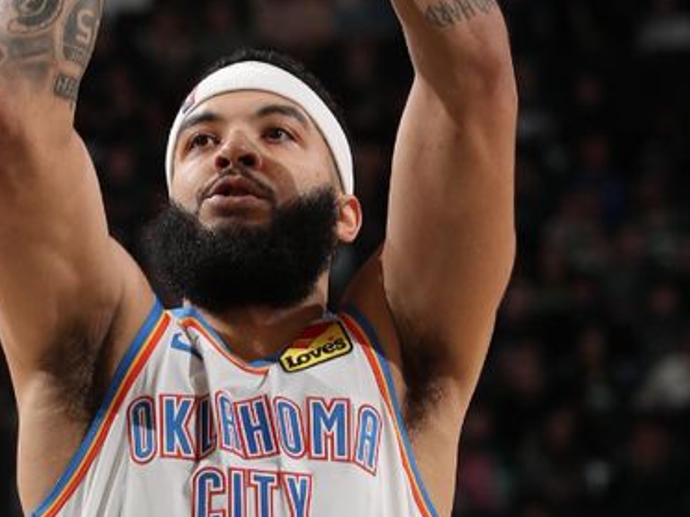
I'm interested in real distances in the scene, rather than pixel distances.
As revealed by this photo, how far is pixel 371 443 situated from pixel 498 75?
0.62 metres

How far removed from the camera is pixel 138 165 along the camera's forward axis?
24890 millimetres

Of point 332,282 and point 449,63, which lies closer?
point 449,63

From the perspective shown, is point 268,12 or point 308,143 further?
point 268,12

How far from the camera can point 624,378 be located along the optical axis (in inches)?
949

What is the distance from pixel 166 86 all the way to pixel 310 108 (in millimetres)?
18720

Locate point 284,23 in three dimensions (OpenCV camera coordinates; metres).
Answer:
(-0.33, -1.30, 28.04)

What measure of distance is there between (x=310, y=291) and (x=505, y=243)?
1.00ft

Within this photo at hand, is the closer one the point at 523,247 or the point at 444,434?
the point at 444,434

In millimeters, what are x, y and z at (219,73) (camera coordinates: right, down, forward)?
(-199, -294, 8048)

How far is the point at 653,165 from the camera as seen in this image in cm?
2771

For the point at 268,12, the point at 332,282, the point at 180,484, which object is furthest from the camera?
the point at 268,12

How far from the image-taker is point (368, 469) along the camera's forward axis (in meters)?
7.23

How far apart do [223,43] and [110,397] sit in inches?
790

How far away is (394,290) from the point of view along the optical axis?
7.74m

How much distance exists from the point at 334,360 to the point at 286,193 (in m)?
0.29

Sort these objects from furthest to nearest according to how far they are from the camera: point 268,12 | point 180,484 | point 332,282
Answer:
1. point 268,12
2. point 332,282
3. point 180,484

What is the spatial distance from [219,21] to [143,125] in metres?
1.92

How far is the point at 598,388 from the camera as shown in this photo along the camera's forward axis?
78.1 ft

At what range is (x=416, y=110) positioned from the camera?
25.1 feet

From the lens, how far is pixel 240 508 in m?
7.05

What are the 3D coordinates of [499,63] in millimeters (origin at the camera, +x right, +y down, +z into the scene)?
(230, -290, 7550)

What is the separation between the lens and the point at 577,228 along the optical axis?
2577 cm
